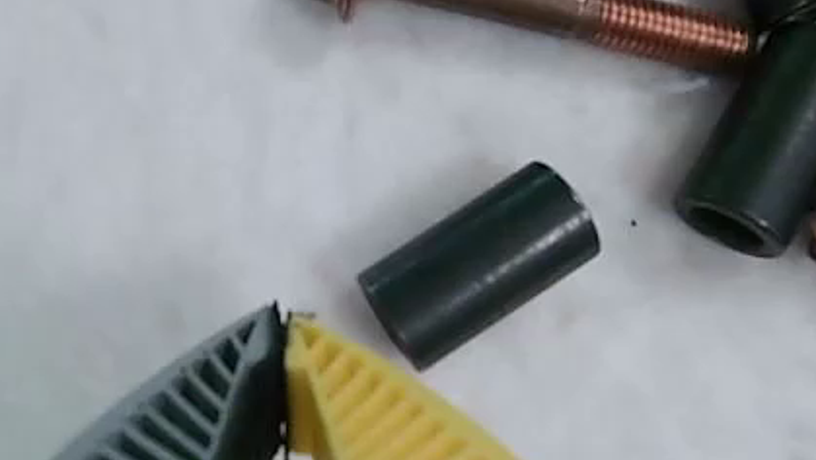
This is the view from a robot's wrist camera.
Operator: How much is the width of the lone sleeve (centimeters)?
Robot: About 1.9 cm
Operator: what is distance of the lone sleeve to the camera
Measure in centimeters.
Robot: About 14.0 cm
Operator: What is the length of the lone sleeve at its widest or tallest, whichever is longer (centimeters)?
Robot: About 3.8 cm
